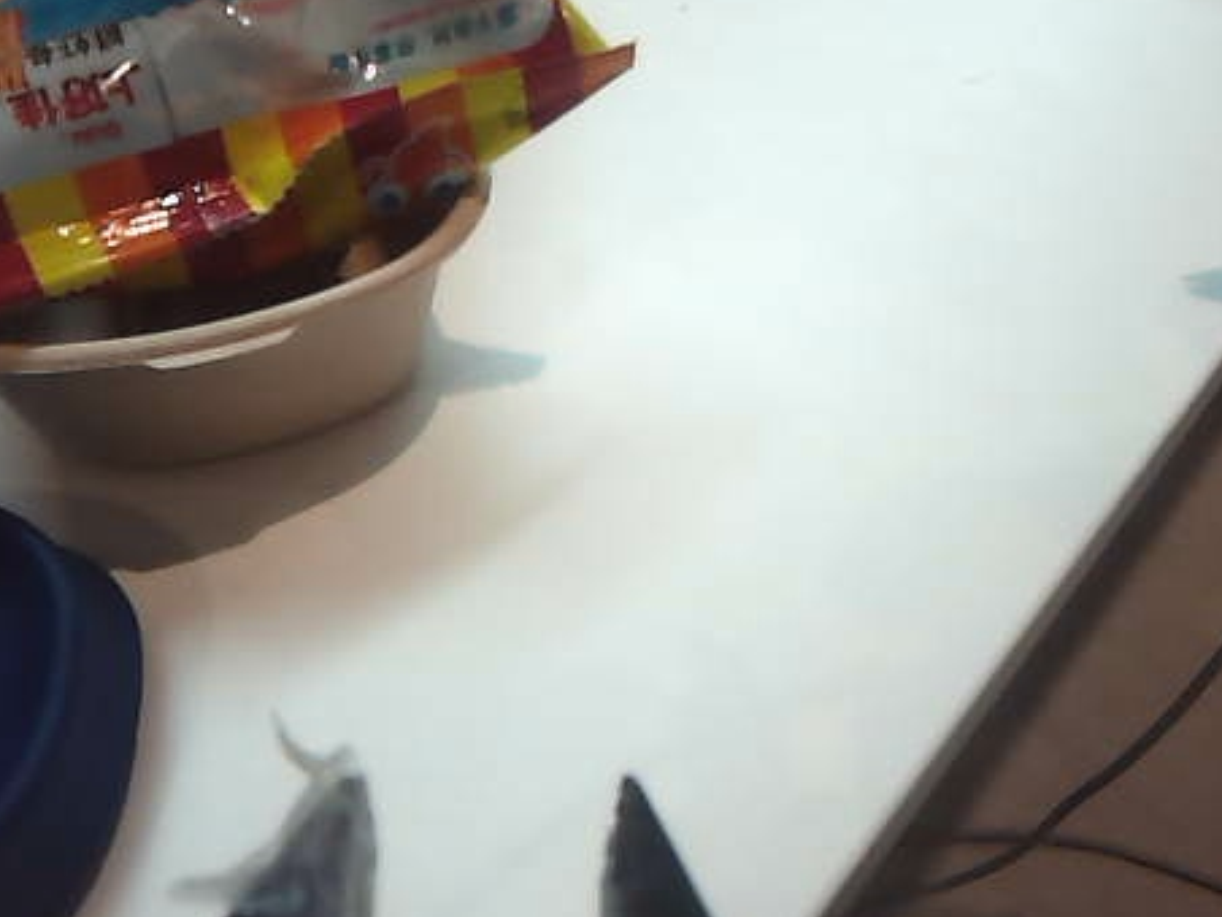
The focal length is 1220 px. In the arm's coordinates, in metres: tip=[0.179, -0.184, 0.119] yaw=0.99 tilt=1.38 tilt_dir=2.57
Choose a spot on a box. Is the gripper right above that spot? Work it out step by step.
Box: pixel (220, 382)
Going straight down, the gripper lands: below the image
Offset right in the image ≈ -0.062 m
Offset up in the image ≈ 0.110 m
Image right, in the arm's axes = (cos(yaw), sin(yaw)) = (cos(0.99), sin(0.99)) = (0.549, 0.836)
Image up, in the arm's axes = (-sin(yaw), cos(yaw)) = (-0.836, 0.549)
Move = offset right × image right + offset up × image up = -0.062 × (0.549, 0.836) + 0.110 × (-0.836, 0.549) = (-0.126, 0.009) m
New position = tip + move = (0.179, -0.184) + (-0.126, 0.009) = (0.053, -0.175) m
Distance to move = √((-0.126)² + 0.009²) = 0.126 m
Lined up (within 0.02 m)? 0.126 ≥ 0.02, so no
